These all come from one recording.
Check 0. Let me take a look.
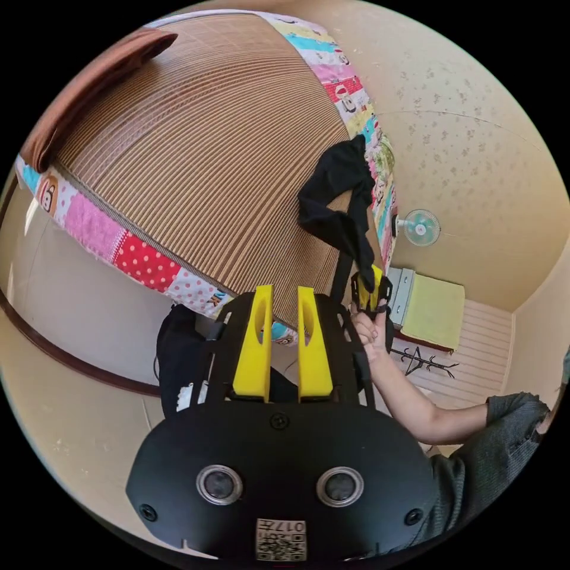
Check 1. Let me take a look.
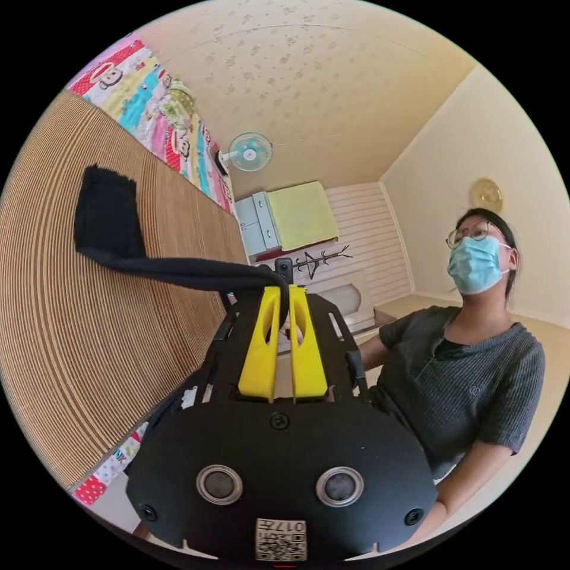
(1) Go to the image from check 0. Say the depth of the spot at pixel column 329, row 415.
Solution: 47 millimeters
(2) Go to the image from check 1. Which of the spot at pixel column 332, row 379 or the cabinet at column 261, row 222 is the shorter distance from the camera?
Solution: The spot at pixel column 332, row 379
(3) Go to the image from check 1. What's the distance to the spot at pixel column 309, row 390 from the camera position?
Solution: 61 millimeters
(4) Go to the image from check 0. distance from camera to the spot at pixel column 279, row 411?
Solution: 48 millimeters
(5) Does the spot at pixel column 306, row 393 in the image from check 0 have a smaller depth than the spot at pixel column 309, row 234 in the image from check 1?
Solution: Yep
